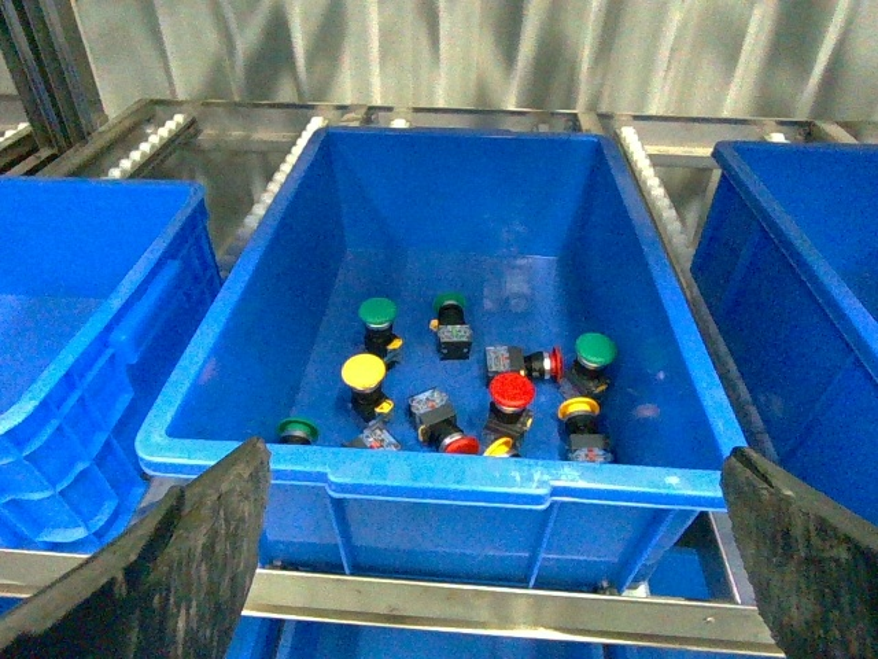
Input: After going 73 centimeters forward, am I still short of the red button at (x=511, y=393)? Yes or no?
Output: no
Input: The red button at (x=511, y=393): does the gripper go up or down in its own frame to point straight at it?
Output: The gripper should go down.
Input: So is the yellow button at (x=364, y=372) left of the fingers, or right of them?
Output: Left.
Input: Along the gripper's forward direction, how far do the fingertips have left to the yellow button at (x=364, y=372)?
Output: Something like 0.352 meters.
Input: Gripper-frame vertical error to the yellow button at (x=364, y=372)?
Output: Move the gripper 0.218 meters down.
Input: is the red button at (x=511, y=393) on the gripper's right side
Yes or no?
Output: yes
